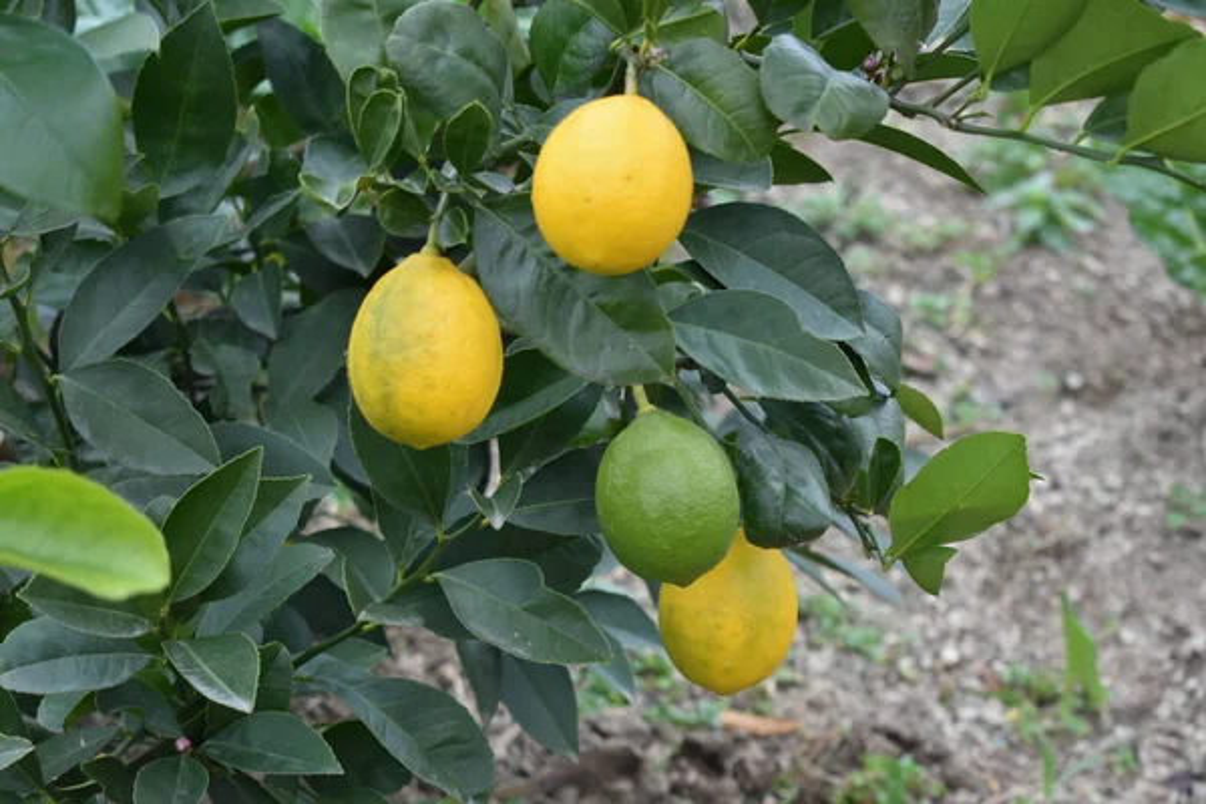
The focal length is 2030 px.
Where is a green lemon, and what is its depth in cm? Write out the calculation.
Pixel: (668, 499)
Endpoints: (650, 411), (684, 585)
Size in the image = √((684 − 650)² + (585 − 411)²) = 177 px
Real size ≈ 7.1 cm
Depth = focal length × real size ÷ size in the image = 2030 × 7.1 ÷ 177 = 81.4 cm
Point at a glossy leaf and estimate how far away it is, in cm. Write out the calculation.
Pixel: (569, 302)
Endpoints: (475, 228), (668, 374)
Size in the image = √((668 − 475)² + (374 − 228)²) = 242 px
Real size ≈ 9.4 cm
Depth = focal length × real size ÷ size in the image = 2030 × 9.4 ÷ 242 = 78.9 cm
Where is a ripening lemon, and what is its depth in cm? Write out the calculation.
Pixel: (425, 354)
Endpoints: (421, 449), (429, 254)
Size in the image = √((429 − 421)² + (449 − 254)²) = 195 px
Real size ≈ 7.5 cm
Depth = focal length × real size ÷ size in the image = 2030 × 7.5 ÷ 195 = 78.1 cm
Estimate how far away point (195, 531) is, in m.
0.827
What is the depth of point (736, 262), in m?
0.895
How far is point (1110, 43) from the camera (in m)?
0.825
